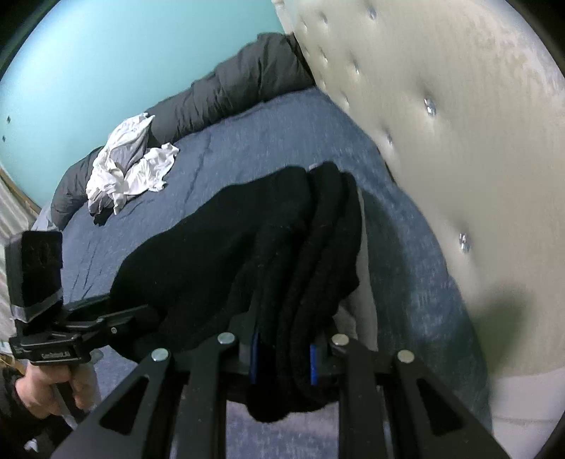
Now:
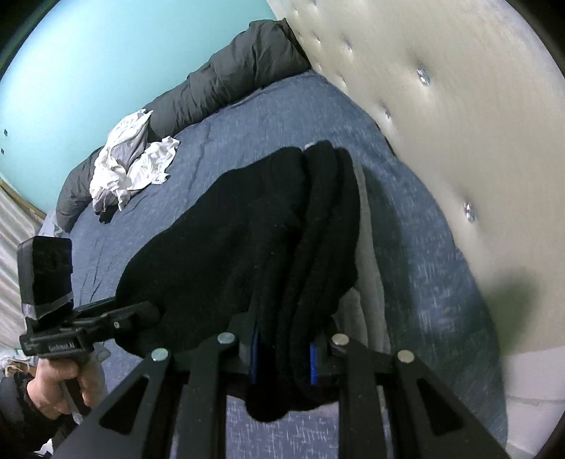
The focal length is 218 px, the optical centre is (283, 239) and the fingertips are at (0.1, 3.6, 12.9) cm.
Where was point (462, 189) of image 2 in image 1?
[458, 220]
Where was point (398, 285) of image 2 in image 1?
[390, 311]
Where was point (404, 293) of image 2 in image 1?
[395, 319]
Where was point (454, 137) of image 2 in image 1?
[455, 170]
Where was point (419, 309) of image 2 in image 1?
[410, 336]
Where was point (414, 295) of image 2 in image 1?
[405, 321]
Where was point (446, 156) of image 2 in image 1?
[445, 188]
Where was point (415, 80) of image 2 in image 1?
[421, 109]
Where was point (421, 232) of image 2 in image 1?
[416, 260]
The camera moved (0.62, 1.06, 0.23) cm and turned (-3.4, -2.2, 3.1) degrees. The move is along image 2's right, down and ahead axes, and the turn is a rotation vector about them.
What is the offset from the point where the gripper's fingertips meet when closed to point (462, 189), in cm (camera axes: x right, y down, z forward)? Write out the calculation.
In image 1: (458, 220)
Lens distortion: too large to triangulate
Estimated depth ≈ 15.0 cm
Right of the camera ≈ 17.0 cm
Down from the camera ≈ -4.8 cm
Offset = (right, down, depth) − fingertips = (17.0, -4.8, 15.0) − (0.1, 3.6, 12.9) = (16.9, -8.4, 2.1) cm
If I closed now, would that point be between the fingertips? no
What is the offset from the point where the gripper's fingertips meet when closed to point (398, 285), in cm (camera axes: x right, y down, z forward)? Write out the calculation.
In image 1: (390, 311)
Lens distortion: too large to triangulate
Estimated depth ≈ 18.7 cm
Right of the camera ≈ 11.2 cm
Down from the camera ≈ 4.4 cm
Offset = (right, down, depth) − fingertips = (11.2, 4.4, 18.7) − (0.1, 3.6, 12.9) = (11.1, 0.8, 5.8) cm
If I closed now, would that point be between the fingertips? no
